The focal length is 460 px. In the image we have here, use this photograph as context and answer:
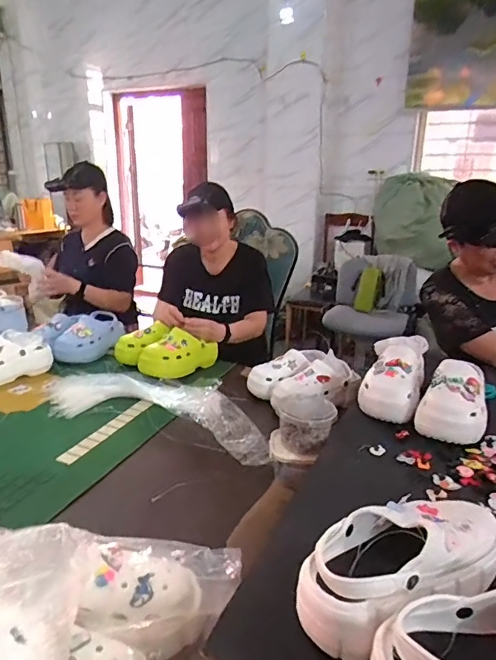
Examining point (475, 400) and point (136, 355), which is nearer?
point (475, 400)

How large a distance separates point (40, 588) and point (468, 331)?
1091mm

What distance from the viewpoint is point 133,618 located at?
1.705 ft

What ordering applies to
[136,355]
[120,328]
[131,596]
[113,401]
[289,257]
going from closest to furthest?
[131,596] → [113,401] → [136,355] → [120,328] → [289,257]

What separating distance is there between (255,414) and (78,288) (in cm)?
98.2

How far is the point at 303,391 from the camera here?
3.612ft

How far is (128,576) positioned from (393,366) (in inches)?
23.83

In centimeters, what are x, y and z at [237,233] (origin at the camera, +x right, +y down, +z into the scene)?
(-4.3, -41.7, 198.5)

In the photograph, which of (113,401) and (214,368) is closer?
(113,401)

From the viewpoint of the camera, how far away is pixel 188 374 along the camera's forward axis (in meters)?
1.327

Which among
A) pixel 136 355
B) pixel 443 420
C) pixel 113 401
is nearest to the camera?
pixel 443 420

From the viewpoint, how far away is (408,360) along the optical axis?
0.941 meters

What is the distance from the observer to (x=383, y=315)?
2.658 meters

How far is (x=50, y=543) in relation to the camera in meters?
0.447

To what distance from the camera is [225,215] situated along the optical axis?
1.529 m

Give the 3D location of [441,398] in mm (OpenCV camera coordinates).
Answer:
(337, 120, 804)

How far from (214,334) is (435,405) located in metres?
0.749

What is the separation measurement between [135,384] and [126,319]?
3.056ft

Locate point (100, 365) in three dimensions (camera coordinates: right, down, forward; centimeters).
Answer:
(-42.9, 10.3, 134.1)

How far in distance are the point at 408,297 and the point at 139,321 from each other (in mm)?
1540

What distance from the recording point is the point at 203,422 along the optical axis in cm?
105.5

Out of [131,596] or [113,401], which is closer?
[131,596]

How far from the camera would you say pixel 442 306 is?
1.216m
